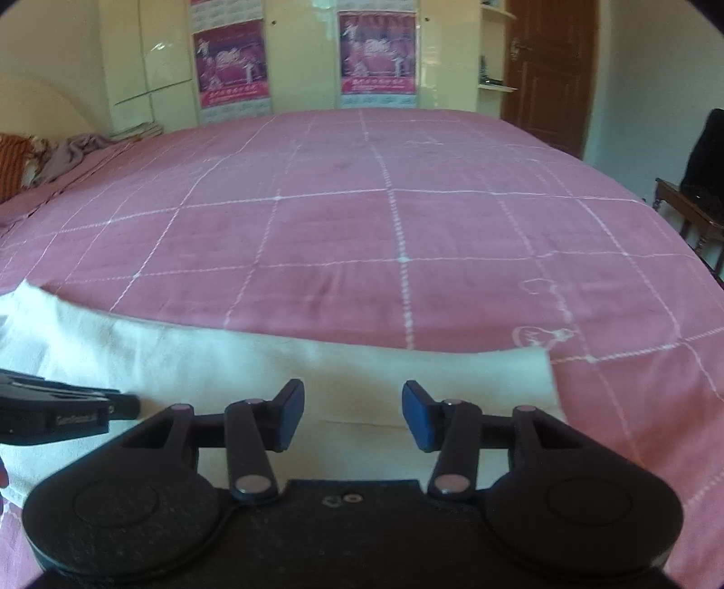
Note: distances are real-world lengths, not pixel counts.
Question: Let me check the distance from the spot at pixel x=559, y=115 to the spot at pixel x=507, y=118.
Answer: 48 cm

Question: Check whether the distance from the camera to the spot at pixel x=294, y=89 is below 300 cm. Return a boolean.
Answer: true

Question: Work out how far the spot at pixel x=507, y=118 is from the camera's viewpoint.
Answer: 193 cm

Question: am i right that the spot at pixel x=245, y=67 is further from camera than the spot at pixel x=124, y=407
Return a boolean.
Answer: true

Question: Which has the larger distance to the camera, the spot at pixel x=302, y=31 or the spot at pixel x=167, y=421?
Answer: the spot at pixel x=302, y=31

Question: The spot at pixel x=559, y=115 — depth?
Answer: 188 cm

